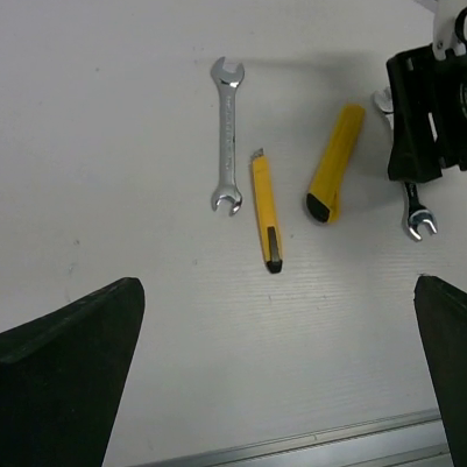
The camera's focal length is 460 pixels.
### right shift needed to reach the yellow cutter @ <322, 200>? Reply YES or NO.
YES

### Still short of the yellow cutter @ <322, 200> after the jaws advance 8 centimetres straight ahead? Reply YES or NO.
YES

